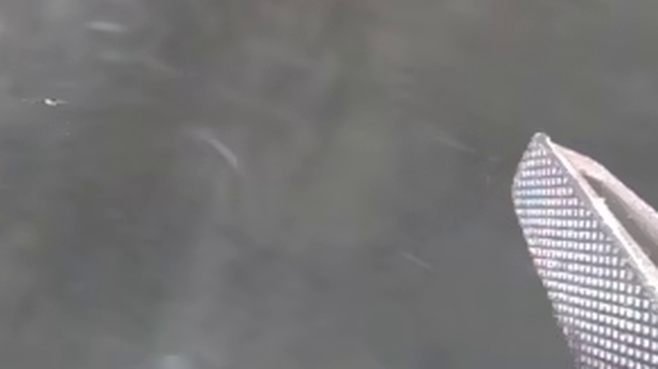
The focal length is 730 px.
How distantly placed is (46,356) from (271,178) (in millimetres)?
124

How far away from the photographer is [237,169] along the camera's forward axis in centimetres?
31.8

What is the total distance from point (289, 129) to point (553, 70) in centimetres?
11.3

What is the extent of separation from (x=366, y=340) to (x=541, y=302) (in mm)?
71

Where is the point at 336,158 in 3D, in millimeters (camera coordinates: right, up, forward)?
(2, 11, 320)

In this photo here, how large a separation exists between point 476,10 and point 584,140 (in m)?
0.072

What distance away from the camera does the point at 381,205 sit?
31.7 cm

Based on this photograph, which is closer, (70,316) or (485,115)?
(70,316)

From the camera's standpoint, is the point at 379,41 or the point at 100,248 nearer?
the point at 100,248

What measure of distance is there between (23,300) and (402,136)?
0.179 m

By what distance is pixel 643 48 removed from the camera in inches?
13.13

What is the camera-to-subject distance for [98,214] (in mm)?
312

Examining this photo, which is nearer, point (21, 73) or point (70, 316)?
point (70, 316)

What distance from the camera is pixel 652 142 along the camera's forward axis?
1.067 feet

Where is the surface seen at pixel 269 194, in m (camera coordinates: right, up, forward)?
(-0.027, -0.004, 0.316)

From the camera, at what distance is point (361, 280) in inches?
12.21

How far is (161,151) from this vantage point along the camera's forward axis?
319 millimetres

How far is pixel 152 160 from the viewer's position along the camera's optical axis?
1.043 feet

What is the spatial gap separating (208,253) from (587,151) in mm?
162

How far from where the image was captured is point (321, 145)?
0.321m

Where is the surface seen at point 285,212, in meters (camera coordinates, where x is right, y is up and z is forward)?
(-0.020, -0.012, 0.315)
